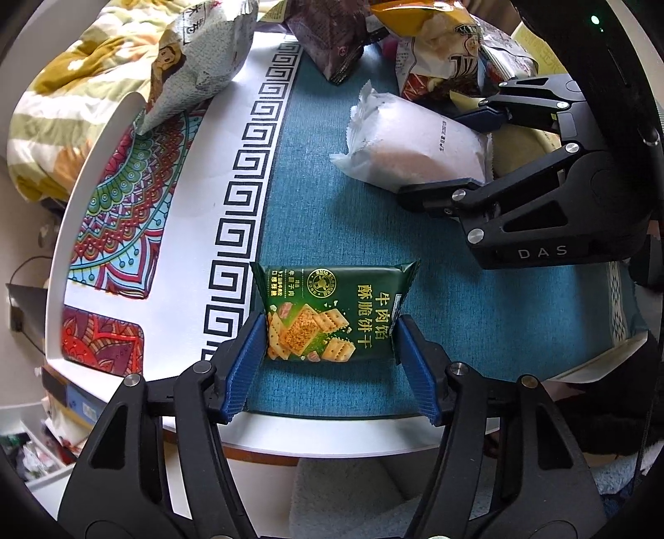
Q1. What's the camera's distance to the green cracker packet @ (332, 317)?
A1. 0.112 meters.

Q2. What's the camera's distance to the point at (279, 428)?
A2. 0.107 meters.

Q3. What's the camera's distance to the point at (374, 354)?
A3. 0.112 meters.

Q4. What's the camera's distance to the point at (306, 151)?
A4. 0.155 meters.

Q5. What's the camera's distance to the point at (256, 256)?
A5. 0.135 meters.

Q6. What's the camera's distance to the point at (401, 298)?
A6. 0.115 meters.

